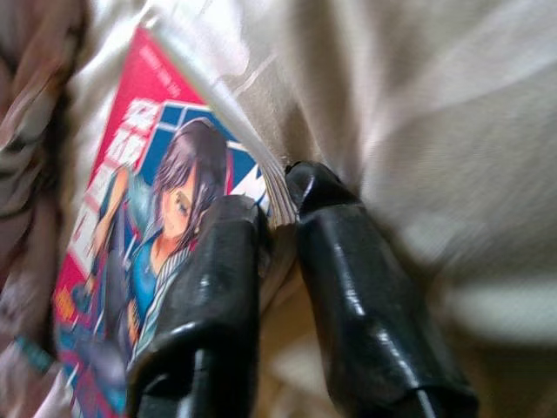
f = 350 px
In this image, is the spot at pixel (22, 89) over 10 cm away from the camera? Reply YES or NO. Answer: YES.
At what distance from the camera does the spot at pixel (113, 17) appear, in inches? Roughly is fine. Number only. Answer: 10
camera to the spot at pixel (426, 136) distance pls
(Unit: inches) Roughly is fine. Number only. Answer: 3
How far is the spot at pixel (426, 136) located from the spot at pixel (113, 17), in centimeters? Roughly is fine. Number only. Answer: 27
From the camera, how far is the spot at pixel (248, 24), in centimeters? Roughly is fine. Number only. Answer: 12
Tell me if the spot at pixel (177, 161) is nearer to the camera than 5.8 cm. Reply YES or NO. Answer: NO.
